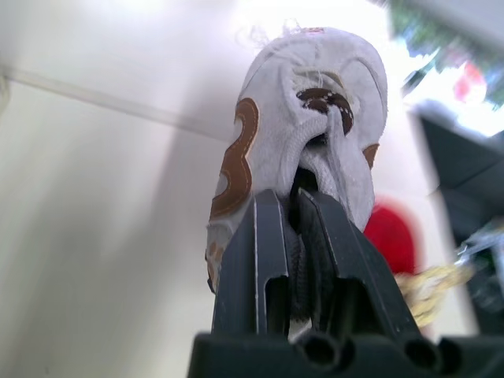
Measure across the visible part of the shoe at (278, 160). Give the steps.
Physical size ≈ 5.6 cm
Edges: (226, 150), (371, 179)
Size in pixels = √((371 − 226)² + (179 − 150)²) = 148 px
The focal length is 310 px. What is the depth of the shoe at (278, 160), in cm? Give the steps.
Depth = focal length × physical size / size in pixels = 310 × 5.6 / 148 = 11.7 cm
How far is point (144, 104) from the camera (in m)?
0.229
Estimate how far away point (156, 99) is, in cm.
23.4
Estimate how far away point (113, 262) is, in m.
0.168
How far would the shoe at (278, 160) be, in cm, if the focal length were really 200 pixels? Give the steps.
Depth = focal length × physical size / size in pixels = 200 × 5.6 / 148 = 7.6 cm
